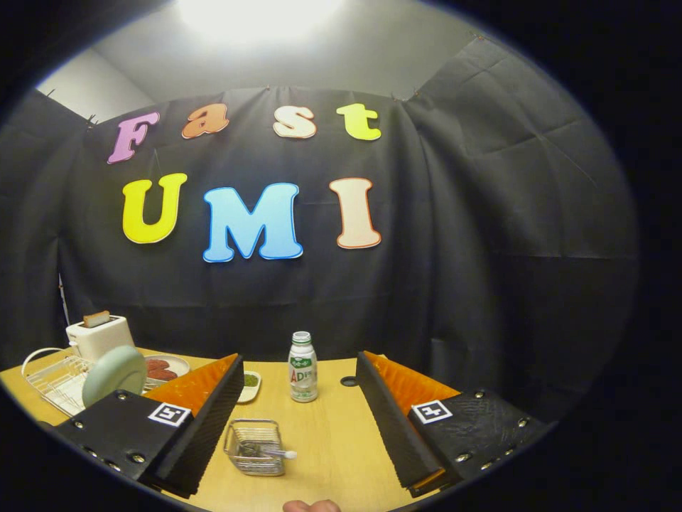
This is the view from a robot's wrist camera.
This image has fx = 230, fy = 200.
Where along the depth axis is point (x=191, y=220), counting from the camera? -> 68 centimetres
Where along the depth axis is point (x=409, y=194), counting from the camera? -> 84 centimetres
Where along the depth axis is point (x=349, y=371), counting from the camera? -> 57 centimetres
